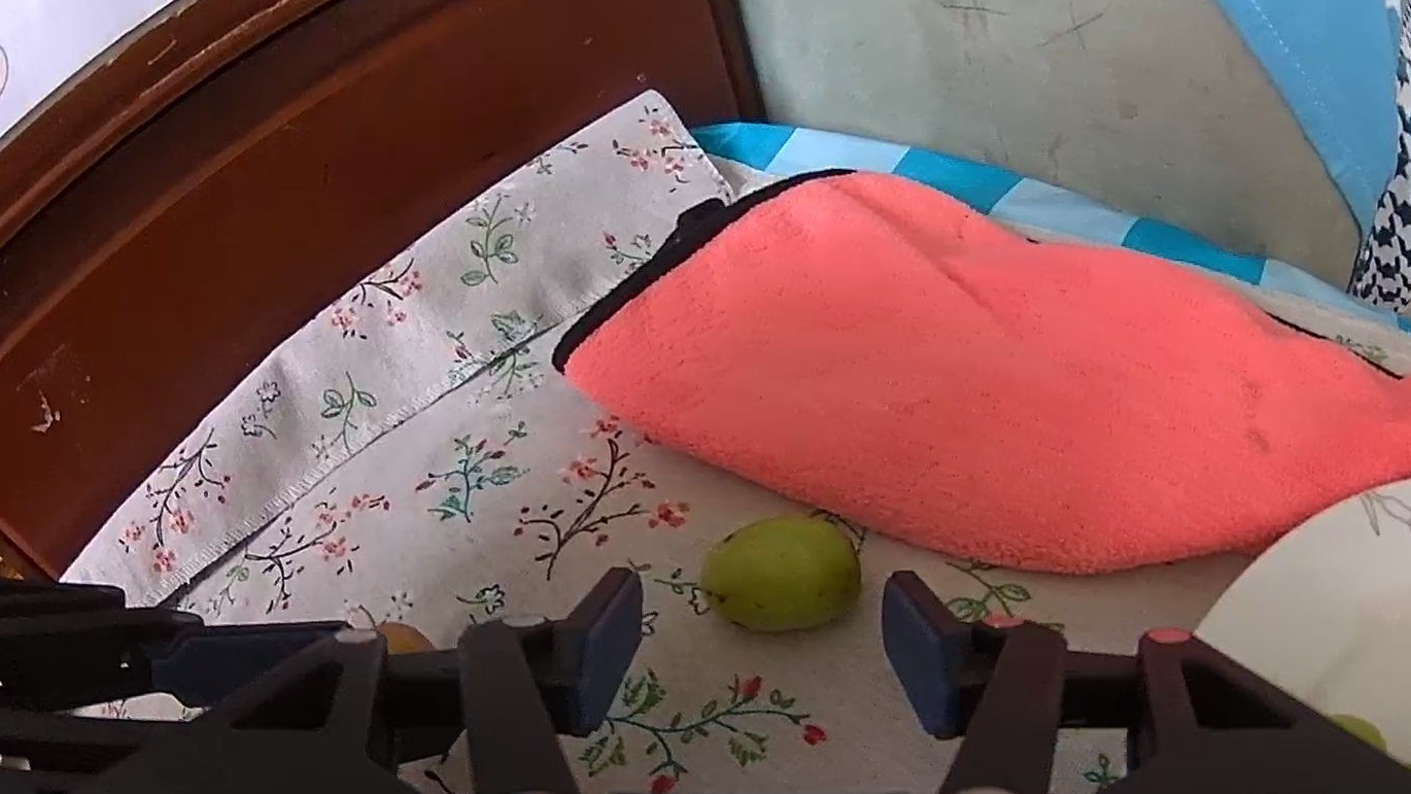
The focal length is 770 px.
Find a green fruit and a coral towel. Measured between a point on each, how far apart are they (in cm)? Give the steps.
Green fruit: pixel (782, 575), depth ≈ 16.7 cm
Coral towel: pixel (1027, 415), depth ≈ 17.8 cm
Gap in the image plane ≈ 6.9 cm
Depth gap = 17.8 − 16.7 = 1.1 cm
Straight-line distance = √(gap in the image plane² + depth gap²) = √(6.9² + 1.1²) = 7.0 cm
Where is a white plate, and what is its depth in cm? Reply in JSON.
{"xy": [1387, 600], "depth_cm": 12.7}
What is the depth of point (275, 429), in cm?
25.7
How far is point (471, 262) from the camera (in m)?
0.293
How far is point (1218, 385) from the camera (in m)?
0.171
